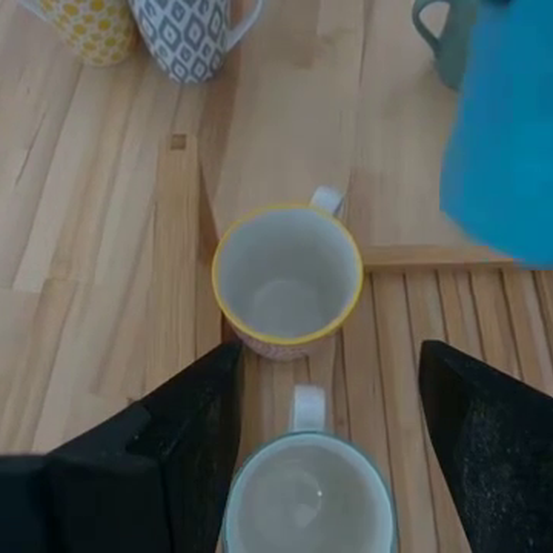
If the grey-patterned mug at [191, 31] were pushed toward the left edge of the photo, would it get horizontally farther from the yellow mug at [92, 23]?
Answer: No.
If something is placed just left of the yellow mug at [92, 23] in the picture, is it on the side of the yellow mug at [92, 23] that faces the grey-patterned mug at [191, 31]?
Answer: No.
